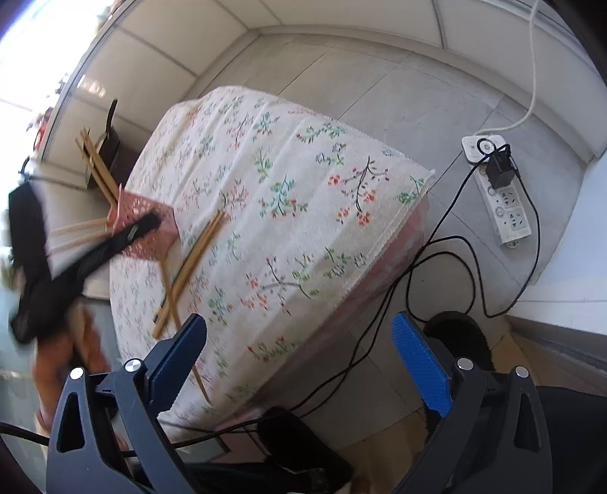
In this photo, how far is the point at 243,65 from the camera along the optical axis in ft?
2.87

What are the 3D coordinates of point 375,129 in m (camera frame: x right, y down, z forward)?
(0.175, -0.282, 0.467)

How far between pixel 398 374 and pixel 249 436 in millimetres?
439

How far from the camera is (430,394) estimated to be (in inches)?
2.53

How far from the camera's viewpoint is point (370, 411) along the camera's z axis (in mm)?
365

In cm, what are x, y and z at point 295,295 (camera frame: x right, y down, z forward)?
(-0.3, 3.6, 19.1)

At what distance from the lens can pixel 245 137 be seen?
0.882ft

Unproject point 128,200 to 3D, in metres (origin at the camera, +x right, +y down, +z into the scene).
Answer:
(-0.239, -0.071, 0.258)

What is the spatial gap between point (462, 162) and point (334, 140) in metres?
0.34

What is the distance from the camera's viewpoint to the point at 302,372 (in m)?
0.45

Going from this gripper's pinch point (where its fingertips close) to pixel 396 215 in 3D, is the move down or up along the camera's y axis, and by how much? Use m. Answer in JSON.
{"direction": "up", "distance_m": 0.063}

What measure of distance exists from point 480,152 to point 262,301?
43.0cm

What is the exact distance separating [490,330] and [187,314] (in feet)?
1.57

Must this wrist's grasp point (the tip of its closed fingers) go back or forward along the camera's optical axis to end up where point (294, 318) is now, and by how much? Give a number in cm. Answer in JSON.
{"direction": "forward", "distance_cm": 6.2}

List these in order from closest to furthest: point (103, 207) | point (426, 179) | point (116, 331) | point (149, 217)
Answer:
point (426, 179) → point (149, 217) → point (116, 331) → point (103, 207)

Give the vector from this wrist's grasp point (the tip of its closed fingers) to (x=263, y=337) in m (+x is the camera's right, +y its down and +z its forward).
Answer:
(-0.034, 0.041, 0.071)

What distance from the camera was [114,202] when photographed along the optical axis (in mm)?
259

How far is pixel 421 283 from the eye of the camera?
0.37 metres

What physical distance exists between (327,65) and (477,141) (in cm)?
55.3

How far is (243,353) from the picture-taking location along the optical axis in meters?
0.21

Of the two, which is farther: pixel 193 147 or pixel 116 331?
pixel 116 331

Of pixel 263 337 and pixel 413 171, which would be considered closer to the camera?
pixel 413 171

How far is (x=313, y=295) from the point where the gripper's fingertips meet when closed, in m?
0.06

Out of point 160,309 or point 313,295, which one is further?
point 160,309

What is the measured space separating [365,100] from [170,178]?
49.4 cm

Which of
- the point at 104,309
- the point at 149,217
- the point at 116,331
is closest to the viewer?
the point at 149,217

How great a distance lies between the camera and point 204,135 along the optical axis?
327mm
